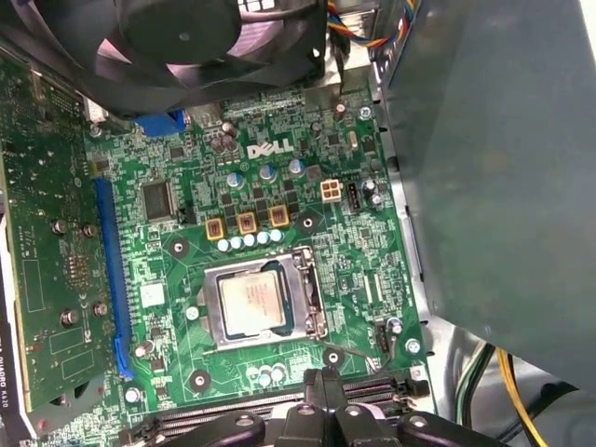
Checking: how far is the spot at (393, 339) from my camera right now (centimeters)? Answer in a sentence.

In this image, the depth of the spot at (393, 339) is roughly 19.9 centimetres.

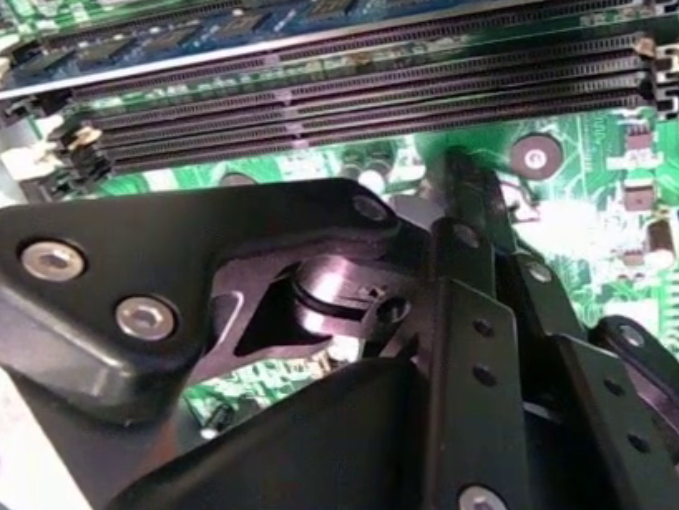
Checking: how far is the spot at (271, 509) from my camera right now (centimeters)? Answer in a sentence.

In this image, the depth of the spot at (271, 509) is roughly 6.3 centimetres.

